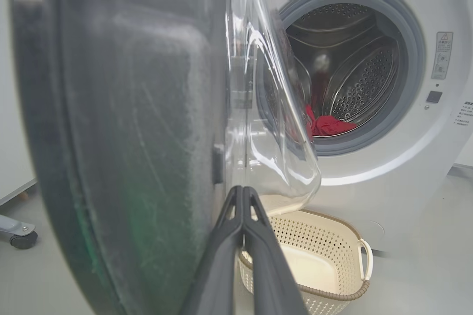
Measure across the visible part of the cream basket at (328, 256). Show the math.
True span ~ 21.4 cm
Opposite edges: (309, 211), (348, 302)
Span in pixels = sqrt((348 - 309)**2 + (302 - 211)**2) = 99 px
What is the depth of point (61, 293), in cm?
41.0
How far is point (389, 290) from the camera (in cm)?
56.2
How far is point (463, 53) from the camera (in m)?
0.318
